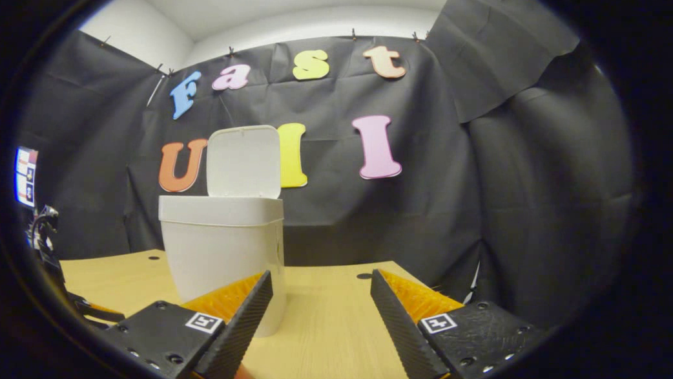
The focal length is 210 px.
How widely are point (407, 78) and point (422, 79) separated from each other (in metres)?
0.074

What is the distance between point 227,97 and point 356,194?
0.865 metres

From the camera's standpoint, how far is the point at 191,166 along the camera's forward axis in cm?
81.8

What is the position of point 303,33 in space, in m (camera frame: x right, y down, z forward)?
(-0.256, -1.490, 1.240)

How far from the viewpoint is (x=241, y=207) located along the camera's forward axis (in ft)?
0.880

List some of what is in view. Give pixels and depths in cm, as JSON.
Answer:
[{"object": "bin", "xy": [221, 254], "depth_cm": 25.5}]

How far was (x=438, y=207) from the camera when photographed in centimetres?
76.1

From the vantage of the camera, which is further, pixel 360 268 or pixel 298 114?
pixel 298 114

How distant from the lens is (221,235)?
0.844 feet

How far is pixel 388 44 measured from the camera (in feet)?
2.818

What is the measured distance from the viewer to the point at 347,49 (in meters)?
0.899

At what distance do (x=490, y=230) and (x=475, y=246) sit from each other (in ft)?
0.376

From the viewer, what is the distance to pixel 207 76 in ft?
2.956

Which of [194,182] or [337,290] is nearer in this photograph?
[337,290]

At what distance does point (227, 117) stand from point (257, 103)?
0.169 m

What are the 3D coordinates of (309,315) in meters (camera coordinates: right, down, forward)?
(-0.057, 0.324, 0.381)

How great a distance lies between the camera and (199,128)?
33.51 inches

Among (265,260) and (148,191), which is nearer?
(265,260)
